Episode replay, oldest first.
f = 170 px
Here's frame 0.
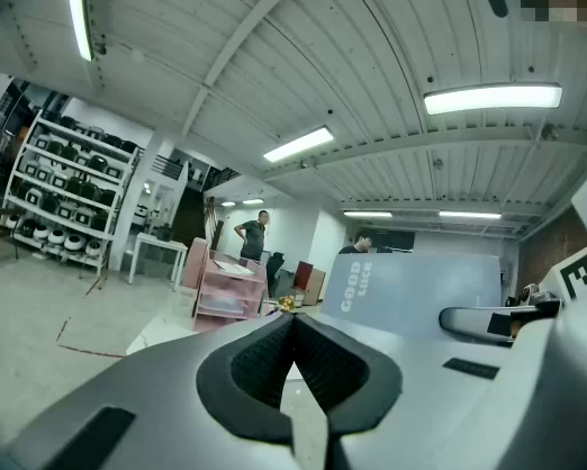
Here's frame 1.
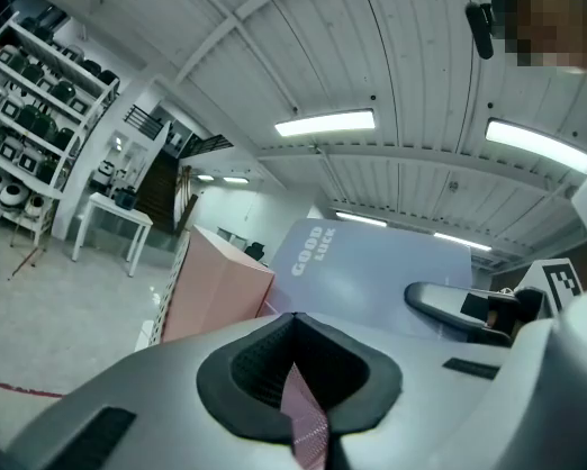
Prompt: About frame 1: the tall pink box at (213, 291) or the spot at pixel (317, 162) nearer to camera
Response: the tall pink box at (213, 291)

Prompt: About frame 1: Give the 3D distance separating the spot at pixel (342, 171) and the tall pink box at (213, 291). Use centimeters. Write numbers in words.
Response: three hundred twenty-six centimetres

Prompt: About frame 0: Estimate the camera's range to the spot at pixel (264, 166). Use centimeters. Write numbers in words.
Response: three hundred seventy-one centimetres

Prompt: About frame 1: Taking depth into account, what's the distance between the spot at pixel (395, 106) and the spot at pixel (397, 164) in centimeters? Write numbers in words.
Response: ninety-nine centimetres

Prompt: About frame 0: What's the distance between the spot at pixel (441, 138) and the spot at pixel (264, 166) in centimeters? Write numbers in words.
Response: three hundred thirty-three centimetres

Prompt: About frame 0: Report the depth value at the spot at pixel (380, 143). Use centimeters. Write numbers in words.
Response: two hundred one centimetres

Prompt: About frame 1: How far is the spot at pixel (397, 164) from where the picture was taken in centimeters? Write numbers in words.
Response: two hundred seventeen centimetres

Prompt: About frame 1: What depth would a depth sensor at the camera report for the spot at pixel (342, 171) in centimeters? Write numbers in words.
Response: two hundred ninety-nine centimetres

